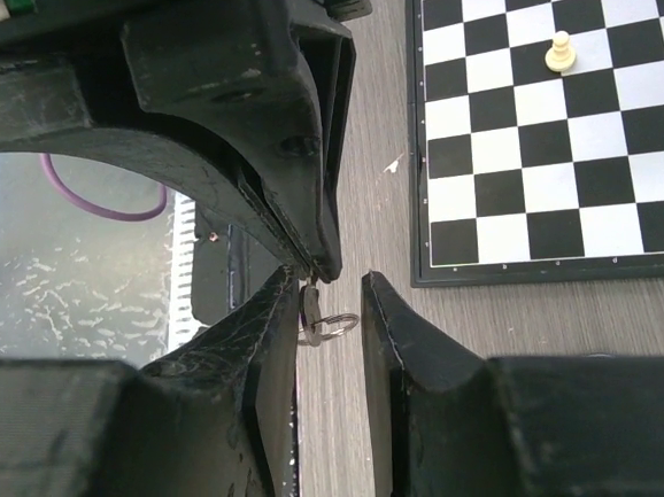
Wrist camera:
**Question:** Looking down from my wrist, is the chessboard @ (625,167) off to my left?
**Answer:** no

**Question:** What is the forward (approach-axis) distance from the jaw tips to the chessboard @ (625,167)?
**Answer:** about 168 millimetres

